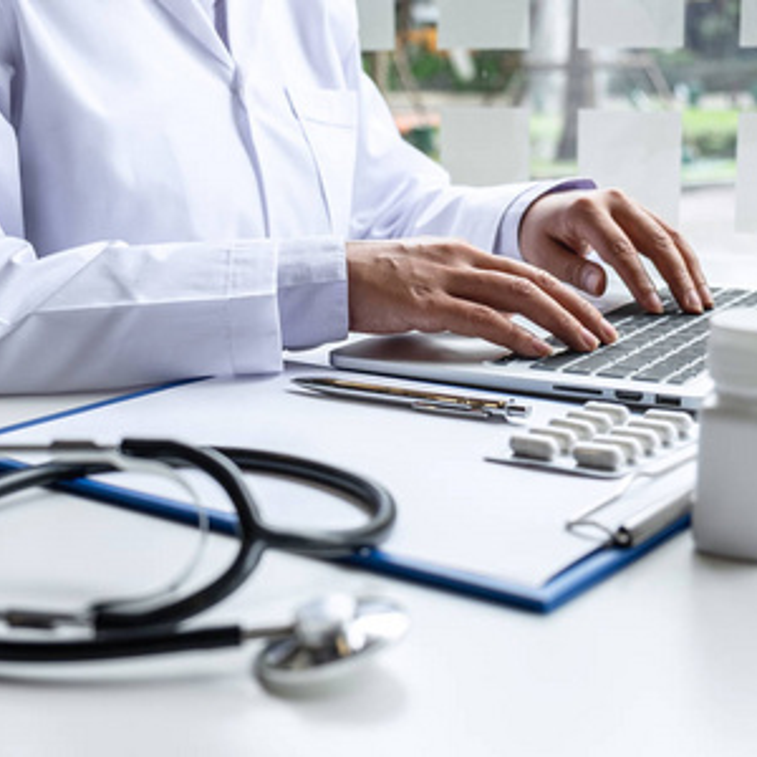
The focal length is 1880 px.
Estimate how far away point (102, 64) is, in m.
1.057
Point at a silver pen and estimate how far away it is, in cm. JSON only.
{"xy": [420, 399], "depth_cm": 83.0}
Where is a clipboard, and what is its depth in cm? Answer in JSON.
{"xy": [412, 463], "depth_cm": 75.4}
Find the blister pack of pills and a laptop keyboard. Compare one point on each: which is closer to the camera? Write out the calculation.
Blister pack of pills: at (604, 442), depth ≈ 74.0 cm
Laptop keyboard: at (647, 341), depth ≈ 92.7 cm
Comparison: 74.0 < 92.7
Closer to the camera: blister pack of pills
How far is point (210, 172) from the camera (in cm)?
110.5
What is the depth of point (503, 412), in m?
0.812
